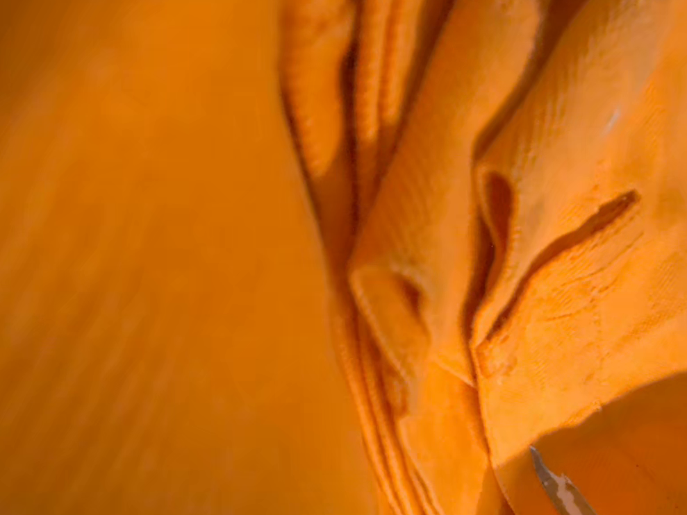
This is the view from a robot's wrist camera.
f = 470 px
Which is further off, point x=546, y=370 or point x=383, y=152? Point x=546, y=370.
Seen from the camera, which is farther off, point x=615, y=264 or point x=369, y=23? Point x=615, y=264.
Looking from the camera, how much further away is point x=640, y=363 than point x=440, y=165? 5.9 cm.
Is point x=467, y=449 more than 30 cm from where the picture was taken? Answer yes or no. No.
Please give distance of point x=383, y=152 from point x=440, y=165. 1.0 cm.
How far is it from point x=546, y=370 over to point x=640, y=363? 4.5 cm.
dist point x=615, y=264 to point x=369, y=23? 8.4 cm.
